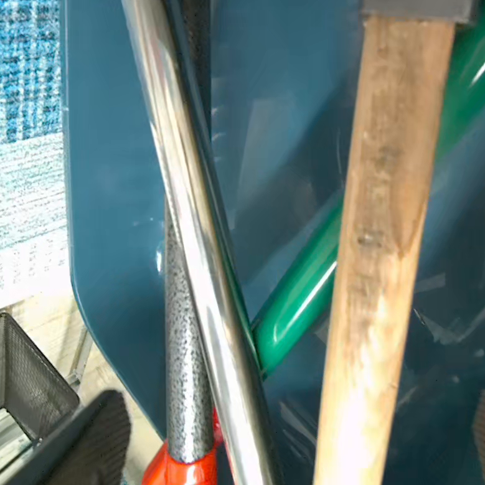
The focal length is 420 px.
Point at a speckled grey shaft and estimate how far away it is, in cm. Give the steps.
Pixel: (190, 398)
Edges: (184, 256), (191, 462)
Span in the image = √((191 - 184)² + (462 - 256)²) = 206 px
True span ≈ 9.7 cm
Depth = focal length · true span / span in the image = 420 · 9.7 / 206 = 19.8 cm
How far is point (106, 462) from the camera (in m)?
0.09
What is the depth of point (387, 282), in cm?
12.4
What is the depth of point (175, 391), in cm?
19.9
